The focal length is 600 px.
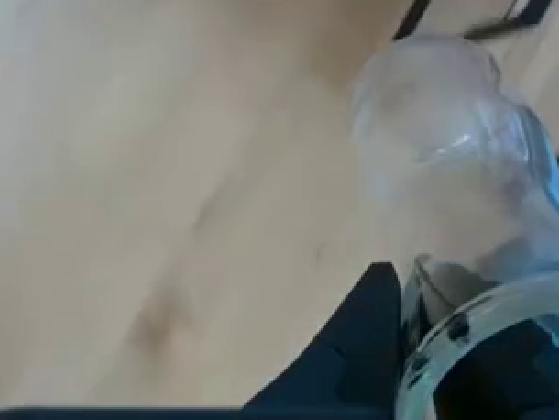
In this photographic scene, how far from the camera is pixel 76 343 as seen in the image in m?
0.413

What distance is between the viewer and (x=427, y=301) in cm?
9.0

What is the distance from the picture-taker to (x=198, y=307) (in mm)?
429

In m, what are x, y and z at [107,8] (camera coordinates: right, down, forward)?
(-0.110, -0.131, 0.393)

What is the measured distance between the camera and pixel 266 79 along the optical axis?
0.422 meters

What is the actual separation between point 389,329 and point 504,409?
0.065 feet

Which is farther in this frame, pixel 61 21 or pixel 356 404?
pixel 61 21

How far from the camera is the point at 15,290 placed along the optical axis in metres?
0.401

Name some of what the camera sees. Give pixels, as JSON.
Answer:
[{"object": "clear vase", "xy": [493, 197]}]

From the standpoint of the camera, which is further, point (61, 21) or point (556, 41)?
point (556, 41)

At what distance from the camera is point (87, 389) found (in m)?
0.418

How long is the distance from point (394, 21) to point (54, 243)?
0.286 m

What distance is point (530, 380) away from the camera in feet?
0.202

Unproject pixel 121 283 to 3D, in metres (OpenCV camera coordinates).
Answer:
(-0.104, 0.049, 0.415)

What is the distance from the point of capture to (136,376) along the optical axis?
0.424 meters

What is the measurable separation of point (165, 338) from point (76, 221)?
10.0cm
